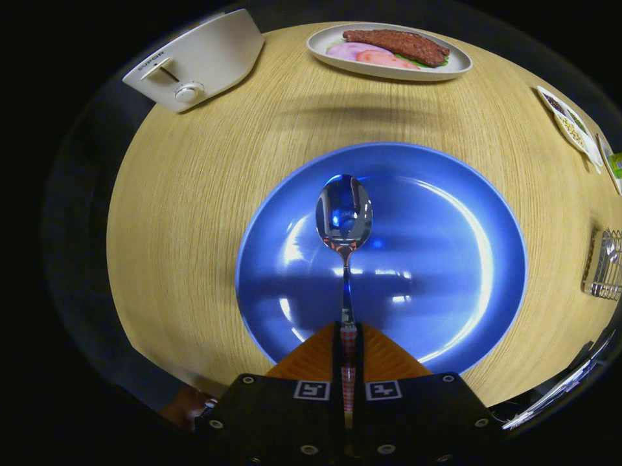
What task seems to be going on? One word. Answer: Serving
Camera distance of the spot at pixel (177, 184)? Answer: About 20.4 centimeters from the camera.
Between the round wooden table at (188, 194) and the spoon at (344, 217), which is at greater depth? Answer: Farther: the round wooden table
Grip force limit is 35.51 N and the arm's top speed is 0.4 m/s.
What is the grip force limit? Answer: The grip force limit is 35.51 N.
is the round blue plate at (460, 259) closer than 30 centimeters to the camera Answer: Yes.
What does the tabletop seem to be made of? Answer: It seems to be made of light wood or a wood-look laminate.
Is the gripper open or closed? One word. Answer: Closed
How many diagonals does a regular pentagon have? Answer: Five diagonals
